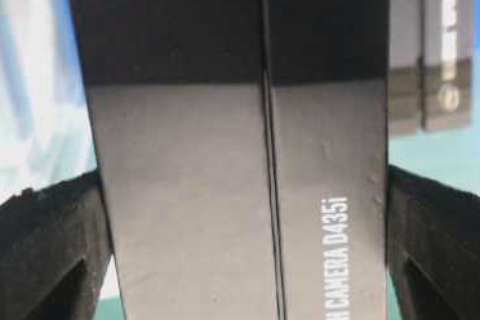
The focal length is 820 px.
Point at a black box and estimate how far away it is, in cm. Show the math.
Location: (239, 147)
Endpoints: (94, 141), (386, 141)
Apparent span = 386 − 94 = 292 px
True span ≈ 5.3 cm
Depth = focal length × true span ÷ apparent span = 820 × 5.3 ÷ 292 = 14.9 cm
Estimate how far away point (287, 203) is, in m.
0.156
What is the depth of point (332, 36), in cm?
14.1
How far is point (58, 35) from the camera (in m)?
0.345
